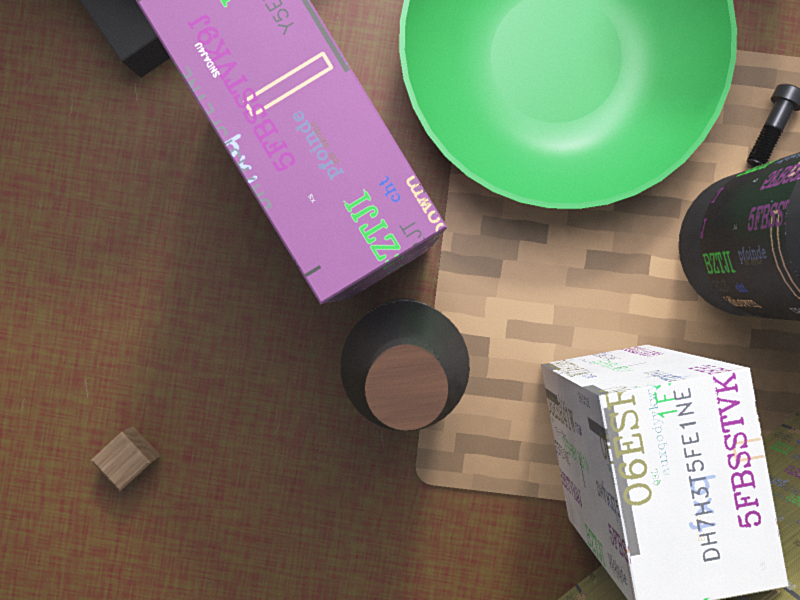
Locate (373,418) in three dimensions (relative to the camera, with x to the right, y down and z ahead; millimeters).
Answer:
(-12, 54, 415)

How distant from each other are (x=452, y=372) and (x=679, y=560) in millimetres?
128

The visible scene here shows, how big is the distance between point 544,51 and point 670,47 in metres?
0.074

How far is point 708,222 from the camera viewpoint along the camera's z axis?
509 millimetres

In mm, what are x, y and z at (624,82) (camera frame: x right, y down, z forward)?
(136, -132, 554)

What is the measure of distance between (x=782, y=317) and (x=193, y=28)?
12.96 inches

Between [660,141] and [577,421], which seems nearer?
[577,421]

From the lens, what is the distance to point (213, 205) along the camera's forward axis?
56.2cm

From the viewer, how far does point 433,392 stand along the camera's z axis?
330 millimetres

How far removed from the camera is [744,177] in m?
0.492

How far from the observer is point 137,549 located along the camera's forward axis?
565mm

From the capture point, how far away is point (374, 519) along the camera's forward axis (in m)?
0.565

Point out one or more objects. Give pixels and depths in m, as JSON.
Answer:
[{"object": "bottle", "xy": [404, 370], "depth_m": 0.330}, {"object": "bolt", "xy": [775, 123], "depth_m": 0.544}]

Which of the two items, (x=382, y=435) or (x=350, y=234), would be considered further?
(x=382, y=435)

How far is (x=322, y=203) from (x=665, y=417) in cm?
17.5

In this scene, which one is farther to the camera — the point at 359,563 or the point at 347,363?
the point at 359,563

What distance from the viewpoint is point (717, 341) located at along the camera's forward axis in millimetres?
561

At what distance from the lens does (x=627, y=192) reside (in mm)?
517
